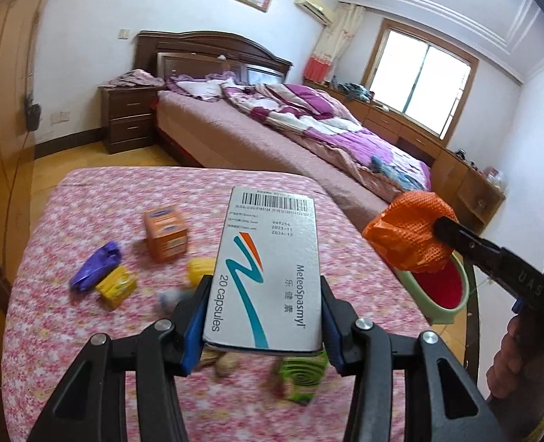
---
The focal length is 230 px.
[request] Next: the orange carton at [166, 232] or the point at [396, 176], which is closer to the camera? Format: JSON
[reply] {"value": "orange carton at [166, 232]"}
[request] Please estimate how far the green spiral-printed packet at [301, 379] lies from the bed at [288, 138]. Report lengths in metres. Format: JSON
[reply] {"value_m": 1.171}
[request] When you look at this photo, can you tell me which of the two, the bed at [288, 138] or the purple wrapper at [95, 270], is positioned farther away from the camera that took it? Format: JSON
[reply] {"value": "bed"}
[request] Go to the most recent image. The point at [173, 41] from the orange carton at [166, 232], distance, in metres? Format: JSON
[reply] {"value_m": 2.143}
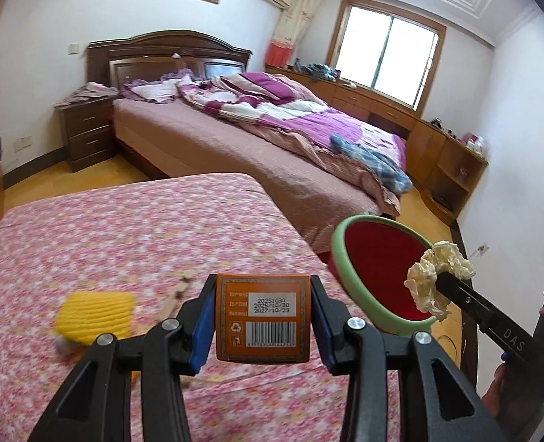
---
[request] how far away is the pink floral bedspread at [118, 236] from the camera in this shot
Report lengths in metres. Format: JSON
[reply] {"value_m": 0.284}
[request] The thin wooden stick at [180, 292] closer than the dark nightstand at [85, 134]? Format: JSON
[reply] {"value": true}
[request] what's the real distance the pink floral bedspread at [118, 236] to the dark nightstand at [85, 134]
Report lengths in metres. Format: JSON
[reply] {"value_m": 1.598}
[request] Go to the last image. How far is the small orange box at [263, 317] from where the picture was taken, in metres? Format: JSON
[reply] {"value_m": 0.096}
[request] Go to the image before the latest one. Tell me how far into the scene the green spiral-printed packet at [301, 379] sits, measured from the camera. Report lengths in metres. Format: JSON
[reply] {"value_m": 0.188}
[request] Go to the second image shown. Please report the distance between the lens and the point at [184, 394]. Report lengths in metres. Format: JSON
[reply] {"value_m": 0.158}
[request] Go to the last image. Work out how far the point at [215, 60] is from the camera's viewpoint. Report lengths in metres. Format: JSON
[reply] {"value_m": 2.159}
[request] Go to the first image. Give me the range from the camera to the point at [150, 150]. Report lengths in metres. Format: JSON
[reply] {"value_m": 1.606}
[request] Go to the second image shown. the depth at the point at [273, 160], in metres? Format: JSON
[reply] {"value_m": 0.875}
